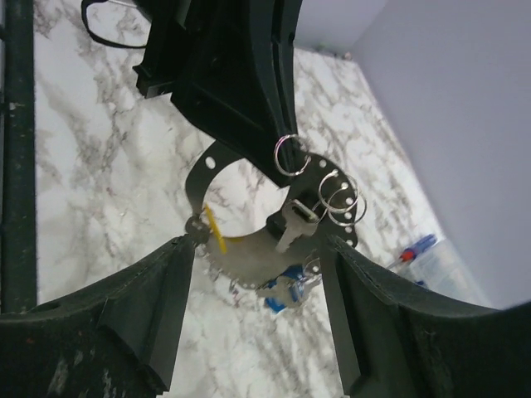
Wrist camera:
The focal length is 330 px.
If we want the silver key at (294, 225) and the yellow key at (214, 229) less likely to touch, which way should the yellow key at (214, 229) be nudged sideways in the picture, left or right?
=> Left
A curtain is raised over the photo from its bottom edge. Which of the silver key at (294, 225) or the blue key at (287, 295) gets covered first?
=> The blue key
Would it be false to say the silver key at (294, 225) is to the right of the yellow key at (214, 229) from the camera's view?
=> No
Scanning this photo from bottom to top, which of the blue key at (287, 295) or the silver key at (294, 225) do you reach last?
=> The silver key
